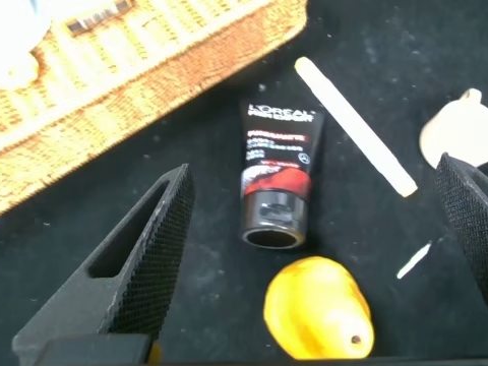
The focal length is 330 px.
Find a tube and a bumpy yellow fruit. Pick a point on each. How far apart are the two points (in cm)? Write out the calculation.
Tube: pixel (282, 130), depth ≈ 26.8 cm
Bumpy yellow fruit: pixel (316, 310), depth ≈ 18.9 cm
Difference in the image plane ≈ 11.8 cm
Depth difference = 26.8 - 18.9 = 7.9 cm
Total distance = √(difference in the image plane² + depth difference²) = √(11.8² + 7.9²) = 14.2 cm
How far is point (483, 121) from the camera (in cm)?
26.8
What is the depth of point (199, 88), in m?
0.29
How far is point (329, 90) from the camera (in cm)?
30.3
